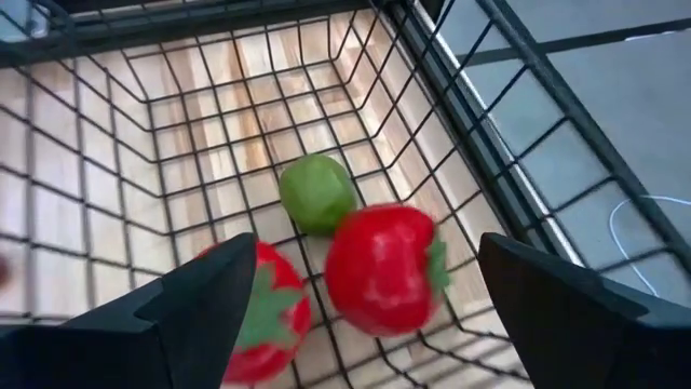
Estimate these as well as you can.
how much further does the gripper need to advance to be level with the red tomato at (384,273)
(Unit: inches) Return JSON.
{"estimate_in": 1.7}
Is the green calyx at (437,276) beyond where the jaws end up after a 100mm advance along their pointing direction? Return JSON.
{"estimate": false}
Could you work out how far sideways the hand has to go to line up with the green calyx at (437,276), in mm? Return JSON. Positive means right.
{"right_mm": 36}
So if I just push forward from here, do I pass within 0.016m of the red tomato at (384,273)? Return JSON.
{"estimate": false}
